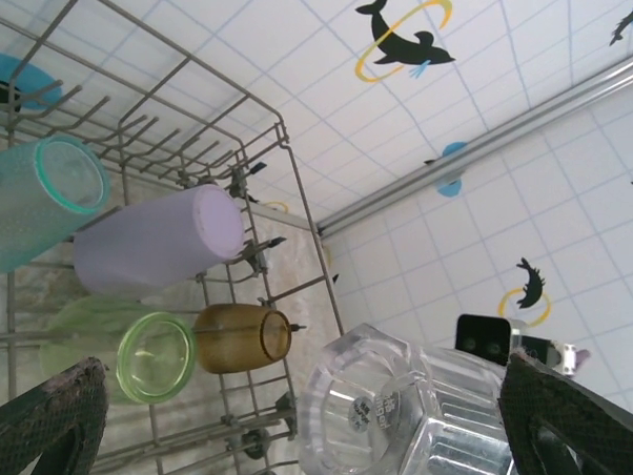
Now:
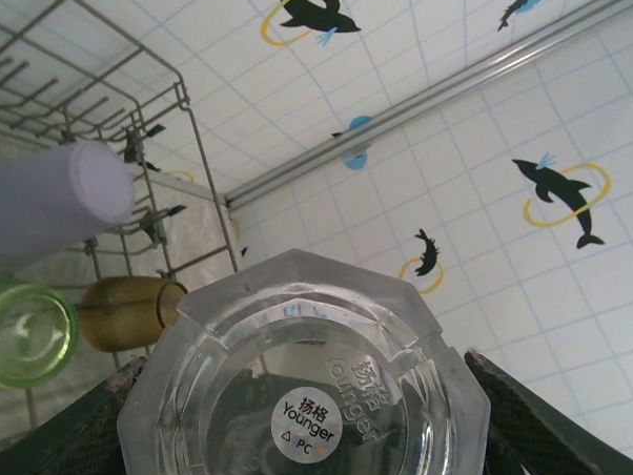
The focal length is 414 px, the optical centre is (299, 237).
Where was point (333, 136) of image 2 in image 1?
[426, 163]
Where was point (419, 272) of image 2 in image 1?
[521, 304]
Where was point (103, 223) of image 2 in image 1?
[219, 257]
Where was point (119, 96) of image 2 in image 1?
[226, 137]
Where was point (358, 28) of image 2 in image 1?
[452, 59]
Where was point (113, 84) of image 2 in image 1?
[221, 128]
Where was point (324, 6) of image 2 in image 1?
[417, 42]
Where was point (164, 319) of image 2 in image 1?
[267, 346]
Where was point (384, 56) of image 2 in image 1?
[479, 82]
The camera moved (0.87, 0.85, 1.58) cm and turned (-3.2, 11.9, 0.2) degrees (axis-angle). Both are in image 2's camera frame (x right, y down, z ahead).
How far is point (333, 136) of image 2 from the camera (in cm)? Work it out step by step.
In image 1: (426, 163)
Lens distortion: small
With the camera's turn undone = (426, 163) rotated by (3.2, -11.9, -0.2) degrees = (337, 142)
Disparity in y = 142 − 136 = 6 px, too small to triangulate
Estimated depth ≈ 79.5 cm
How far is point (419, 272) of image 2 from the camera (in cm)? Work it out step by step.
In image 1: (521, 304)
Lens distortion: small
With the camera's turn undone = (521, 304) rotated by (3.2, -11.9, -0.2) degrees = (419, 275)
Disparity in y = 275 − 272 = 3 px, too small to triangulate
Estimated depth ≈ 74.7 cm
